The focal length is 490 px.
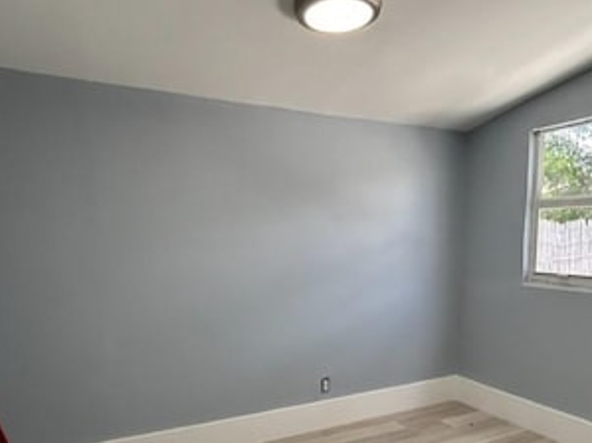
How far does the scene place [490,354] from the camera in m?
3.50

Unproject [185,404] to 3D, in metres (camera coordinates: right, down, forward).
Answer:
(-0.66, 1.14, 2.96)

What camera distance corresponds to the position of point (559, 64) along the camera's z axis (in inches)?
113

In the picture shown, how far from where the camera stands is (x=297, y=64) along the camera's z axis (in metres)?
2.78

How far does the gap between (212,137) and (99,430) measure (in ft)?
5.91

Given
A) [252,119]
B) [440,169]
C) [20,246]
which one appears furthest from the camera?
[440,169]

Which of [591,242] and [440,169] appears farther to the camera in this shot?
[440,169]

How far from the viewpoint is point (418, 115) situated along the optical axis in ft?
11.6

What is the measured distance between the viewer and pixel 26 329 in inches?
106

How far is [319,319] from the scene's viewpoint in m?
3.33

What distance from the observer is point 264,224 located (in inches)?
126

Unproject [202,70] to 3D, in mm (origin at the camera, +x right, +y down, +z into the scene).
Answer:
(-441, -736, 2808)

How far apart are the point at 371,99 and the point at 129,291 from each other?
6.09ft

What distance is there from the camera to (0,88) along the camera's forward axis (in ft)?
9.01

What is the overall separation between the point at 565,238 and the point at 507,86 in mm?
1038

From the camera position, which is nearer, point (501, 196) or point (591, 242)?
point (591, 242)

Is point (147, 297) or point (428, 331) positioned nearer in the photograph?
point (147, 297)

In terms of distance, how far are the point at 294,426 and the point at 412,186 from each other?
1939 millimetres

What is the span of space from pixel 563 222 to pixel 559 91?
2.71ft

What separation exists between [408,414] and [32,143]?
293 centimetres

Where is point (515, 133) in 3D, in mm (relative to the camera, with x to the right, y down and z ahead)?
(1577, -597, 3445)

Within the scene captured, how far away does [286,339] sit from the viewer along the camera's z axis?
3.23 m

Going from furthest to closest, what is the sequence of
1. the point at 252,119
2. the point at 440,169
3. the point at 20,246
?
the point at 440,169 > the point at 252,119 > the point at 20,246
